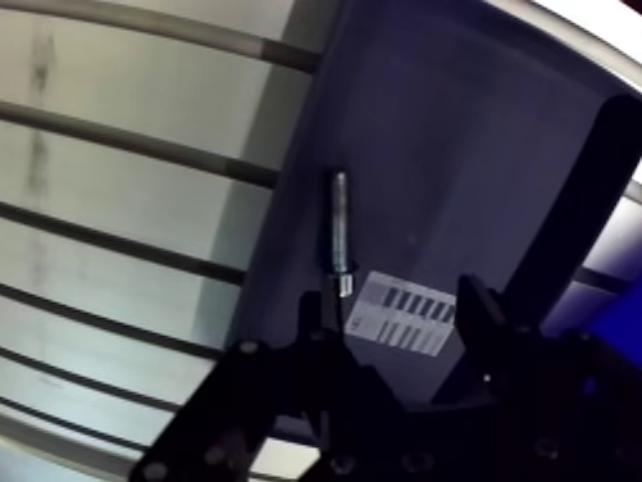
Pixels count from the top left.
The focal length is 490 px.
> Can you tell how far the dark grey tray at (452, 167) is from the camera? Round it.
About 19 centimeters.
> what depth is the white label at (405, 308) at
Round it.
About 22 centimeters.
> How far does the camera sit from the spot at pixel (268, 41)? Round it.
About 17 centimeters.
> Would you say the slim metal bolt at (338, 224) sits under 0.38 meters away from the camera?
Yes.
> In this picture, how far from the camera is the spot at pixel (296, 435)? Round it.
About 27 centimeters.
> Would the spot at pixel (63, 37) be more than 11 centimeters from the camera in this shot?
Yes.
